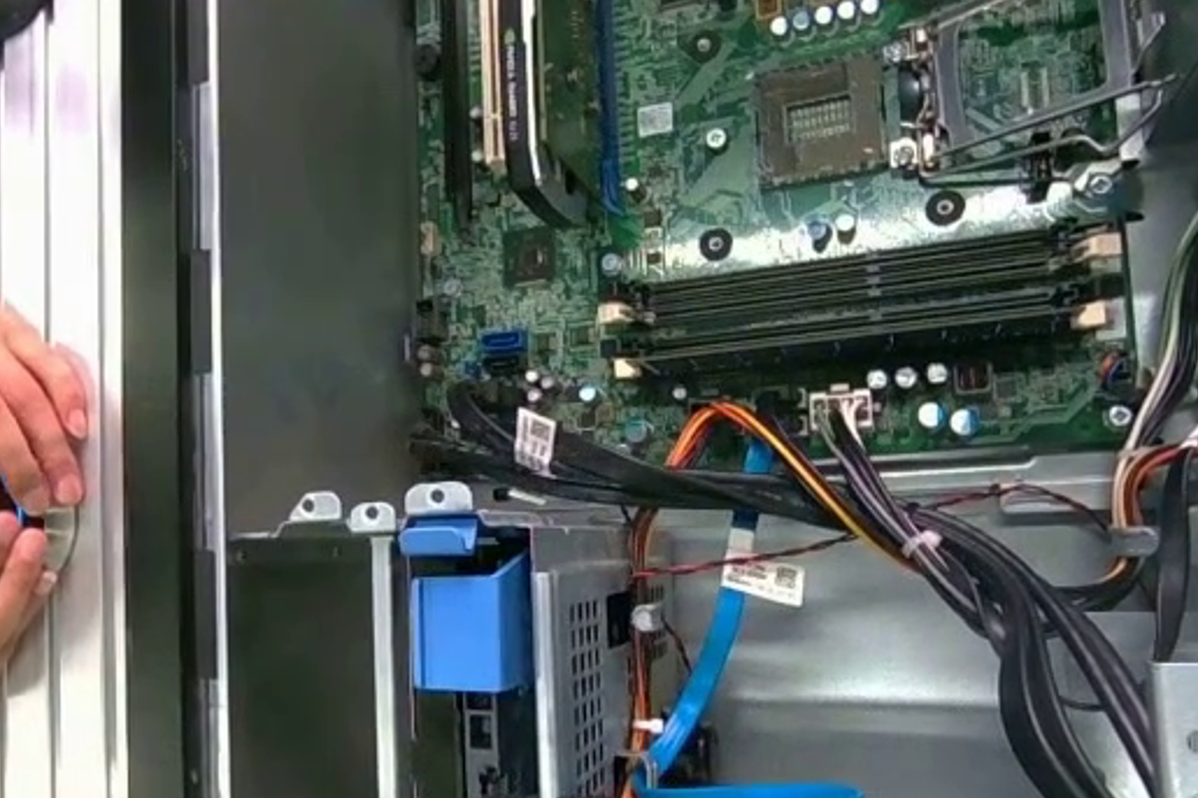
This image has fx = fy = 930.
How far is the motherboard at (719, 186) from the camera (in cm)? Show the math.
Real size ≈ 24.5 cm
Edge pixels: (422, 186), (1117, 186)
Apparent size = 1117 - 422 = 695 px
Depth = focal length × real size / apparent size = 930 × 24.5 / 695 = 32.8 cm
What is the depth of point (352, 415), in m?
0.316
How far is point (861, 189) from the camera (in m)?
0.313
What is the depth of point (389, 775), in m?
0.221
